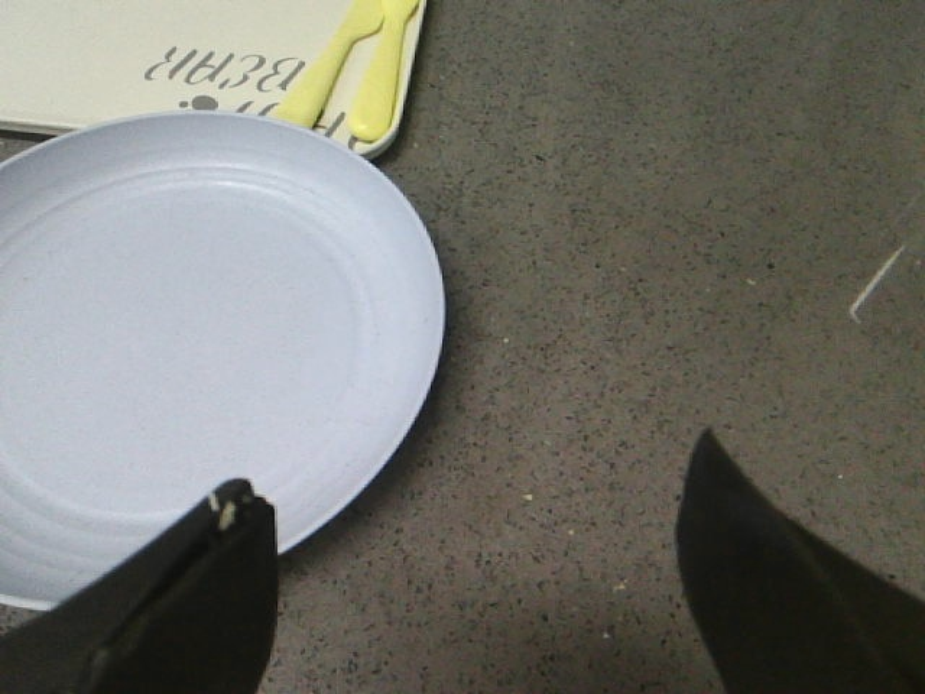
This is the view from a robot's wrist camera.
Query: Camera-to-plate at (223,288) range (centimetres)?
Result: approx. 31.8 centimetres
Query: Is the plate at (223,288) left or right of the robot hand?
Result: left
